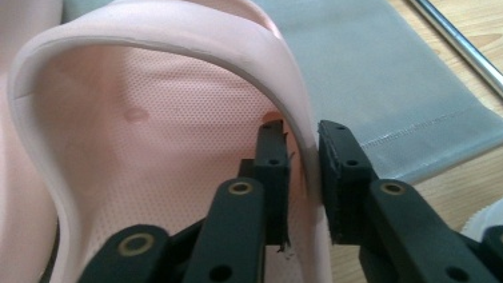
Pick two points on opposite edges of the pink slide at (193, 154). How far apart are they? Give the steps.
Real size ≈ 9.2 cm
Edges: (42, 176), (314, 138)
Size in pixels = √((314 − 42)² + (176 − 138)²) = 275 px
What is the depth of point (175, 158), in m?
0.14
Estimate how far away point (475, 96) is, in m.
0.20
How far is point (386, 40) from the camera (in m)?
0.22
